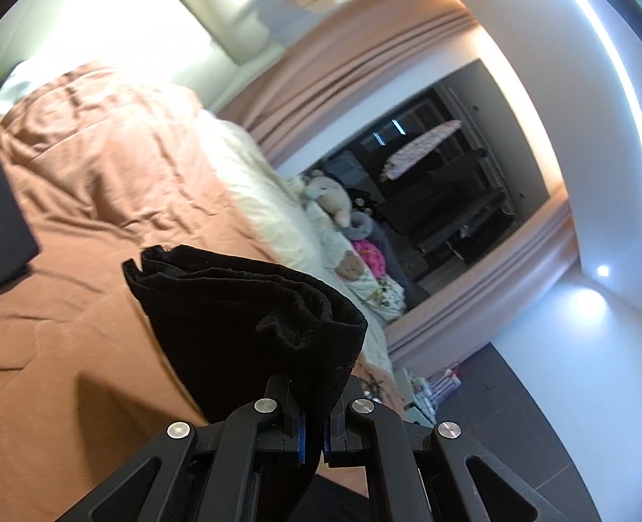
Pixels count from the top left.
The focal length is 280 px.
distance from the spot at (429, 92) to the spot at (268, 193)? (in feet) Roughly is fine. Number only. 7
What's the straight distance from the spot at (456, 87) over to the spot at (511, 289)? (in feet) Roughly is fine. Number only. 5
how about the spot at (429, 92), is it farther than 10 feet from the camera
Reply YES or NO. NO
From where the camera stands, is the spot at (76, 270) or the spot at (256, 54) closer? spot at (76, 270)
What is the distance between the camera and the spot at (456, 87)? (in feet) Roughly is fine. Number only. 6
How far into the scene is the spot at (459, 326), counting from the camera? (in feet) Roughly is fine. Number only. 6
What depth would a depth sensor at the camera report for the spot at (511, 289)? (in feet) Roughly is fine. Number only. 6
